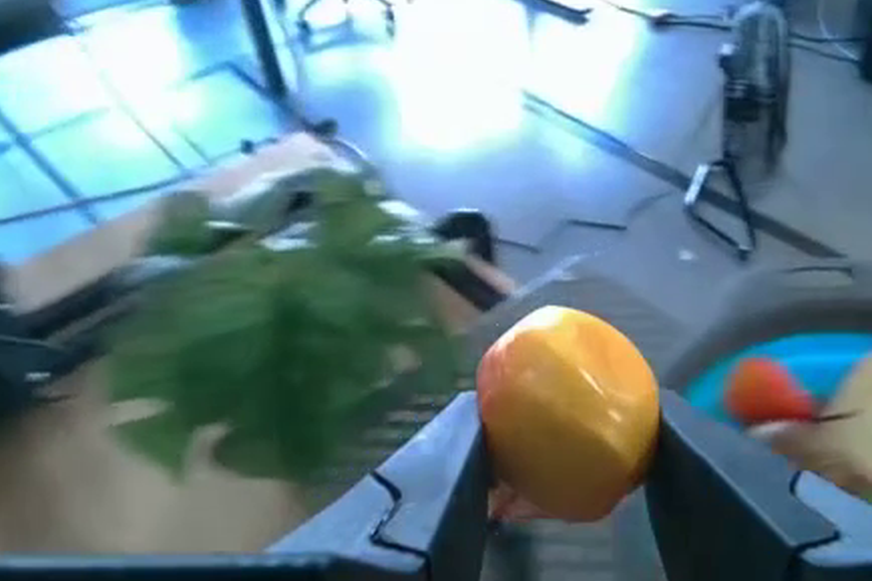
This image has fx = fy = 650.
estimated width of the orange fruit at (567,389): 0.028 metres
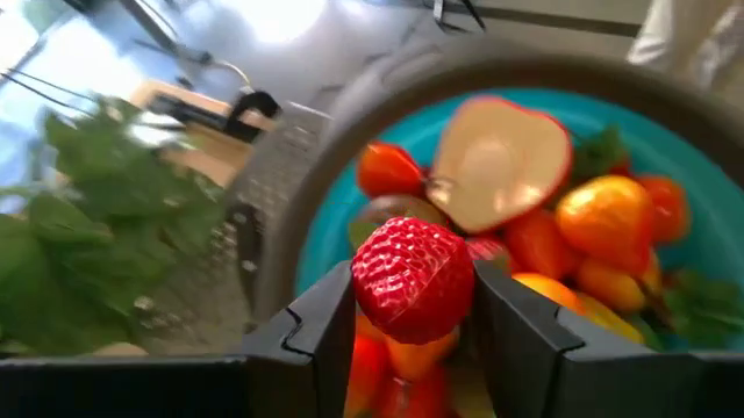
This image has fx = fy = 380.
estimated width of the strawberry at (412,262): 0.030 metres
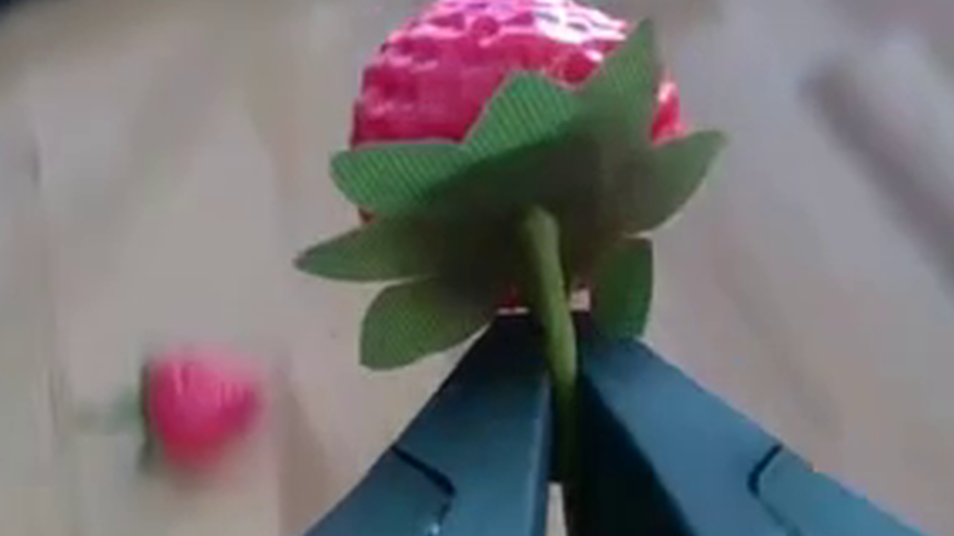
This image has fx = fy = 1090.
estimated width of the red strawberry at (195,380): 0.035 metres
